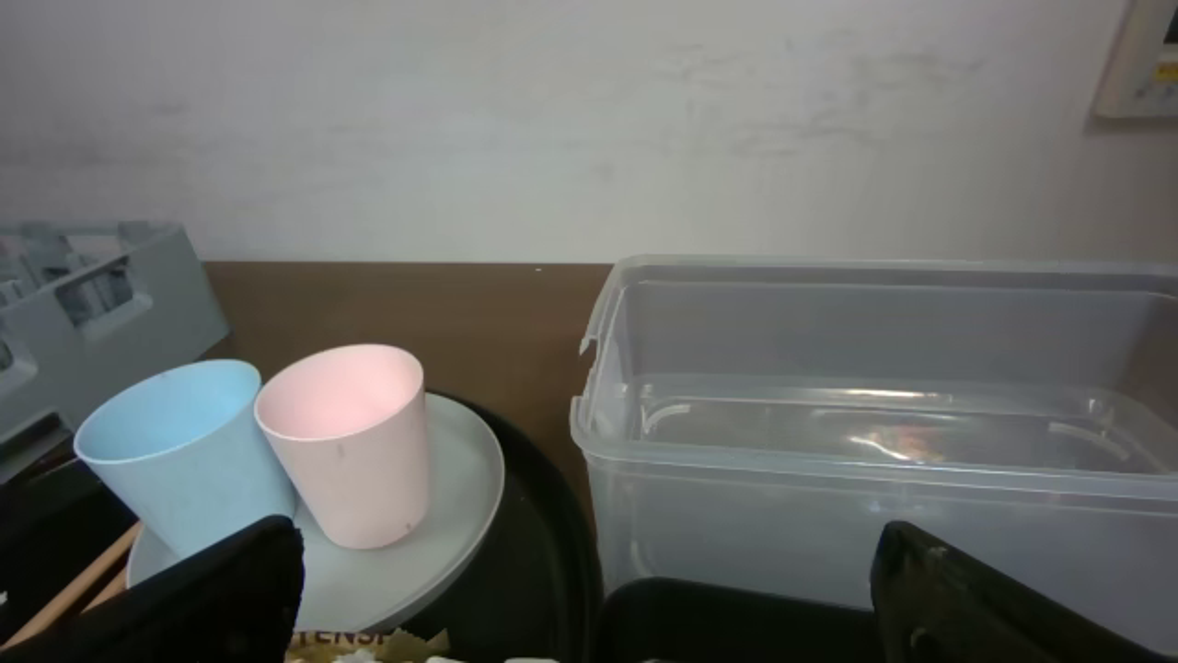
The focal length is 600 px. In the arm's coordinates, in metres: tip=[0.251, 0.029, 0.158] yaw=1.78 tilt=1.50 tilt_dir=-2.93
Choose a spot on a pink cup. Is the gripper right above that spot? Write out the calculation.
Pink cup: at (341, 404)
Going straight down, the gripper lands: below the image
Offset right in the image: about -0.122 m
Offset up in the image: about 0.166 m
Image right, in the arm's axes = (cos(yaw), sin(yaw)) = (cos(1.78), sin(1.78)) = (-0.208, 0.978)
Image up, in the arm's axes = (-sin(yaw), cos(yaw)) = (-0.978, -0.208)
Move = offset right * image right + offset up * image up = -0.122 * (-0.208, 0.978) + 0.166 * (-0.978, -0.208) = (-0.137, -0.154) m
Target = tip + move = (0.251, 0.029) + (-0.137, -0.154) = (0.114, -0.125) m
Distance to move = sqrt((-0.137)^2 + (-0.154)^2) = 0.206 m
Lined up (within 0.02 m)? 0.206 >= 0.02, so no
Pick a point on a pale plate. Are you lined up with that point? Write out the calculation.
Pale plate: at (365, 586)
Going straight down, the gripper lands: below the image
Offset right in the image: about -0.116 m
Offset up in the image: about 0.125 m
Image right, in the arm's axes = (cos(yaw), sin(yaw)) = (cos(1.78), sin(1.78)) = (-0.208, 0.978)
Image up, in the arm's axes = (-sin(yaw), cos(yaw)) = (-0.978, -0.208)
Move = offset right * image right + offset up * image up = -0.116 * (-0.208, 0.978) + 0.125 * (-0.978, -0.208) = (-0.098, -0.139) m
Target = tip + move = (0.251, 0.029) + (-0.098, -0.139) = (0.153, -0.110) m
Distance to move = sqrt((-0.098)^2 + (-0.139)^2) = 0.170 m
Lined up (within 0.02 m)? 0.170 >= 0.02, so no
